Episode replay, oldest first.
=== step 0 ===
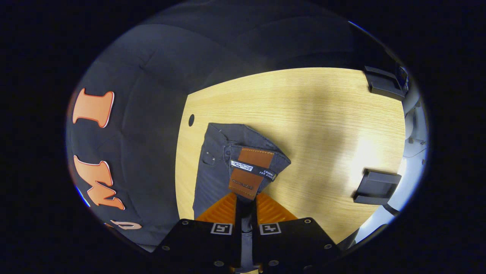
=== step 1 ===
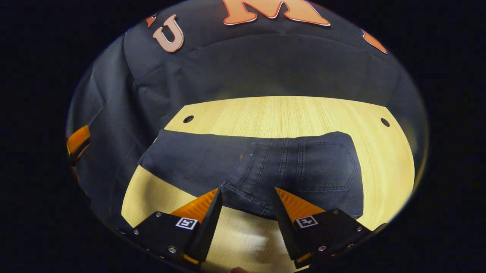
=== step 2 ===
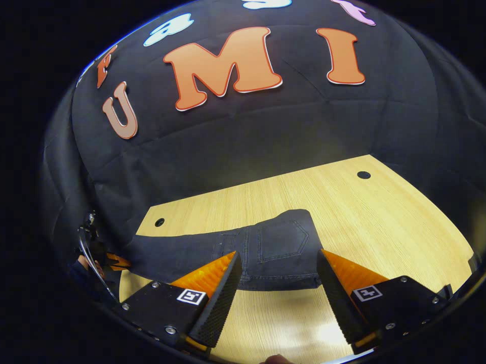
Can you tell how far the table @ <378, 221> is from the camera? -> Somewhere near 314 mm.
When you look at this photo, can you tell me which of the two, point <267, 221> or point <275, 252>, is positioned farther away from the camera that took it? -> I'd go with point <267, 221>.
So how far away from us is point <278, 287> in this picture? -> It's about 279 mm away.
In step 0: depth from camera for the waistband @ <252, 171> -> The waistband @ <252, 171> sits about 130 mm away.
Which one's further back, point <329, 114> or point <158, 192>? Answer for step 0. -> Point <158, 192> is deeper.
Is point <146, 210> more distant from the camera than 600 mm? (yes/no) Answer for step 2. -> yes
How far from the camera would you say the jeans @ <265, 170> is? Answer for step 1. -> I'd say 257 mm.
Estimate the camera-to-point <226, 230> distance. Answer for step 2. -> Maybe 479 mm.
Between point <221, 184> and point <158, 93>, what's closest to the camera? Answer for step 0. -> Point <221, 184> is nearer.
